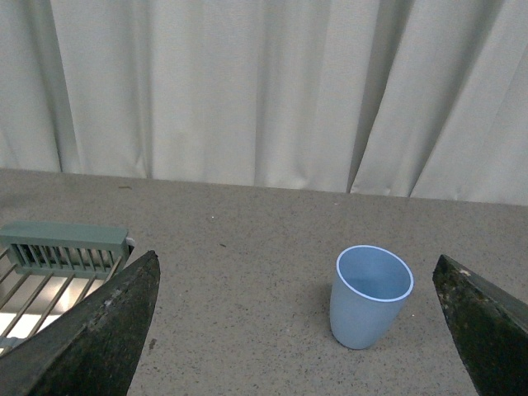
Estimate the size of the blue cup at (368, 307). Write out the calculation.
True span ≈ 11.5 cm
Endpoints: (361, 348), (379, 247)
Span in pixels = √((379 − 361)² + (348 − 247)²) = 103 px
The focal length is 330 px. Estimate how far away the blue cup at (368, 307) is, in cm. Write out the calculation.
Distance = focal length × true span / span in pixels = 330 × 11.5 / 103 = 36.8 cm
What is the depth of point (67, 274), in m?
0.475
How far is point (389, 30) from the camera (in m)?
0.515
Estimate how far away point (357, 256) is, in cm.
37.0
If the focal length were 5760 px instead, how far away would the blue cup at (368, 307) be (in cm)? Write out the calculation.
Distance = focal length × true span / span in pixels = 5760 × 11.5 / 103 = 643.1 cm
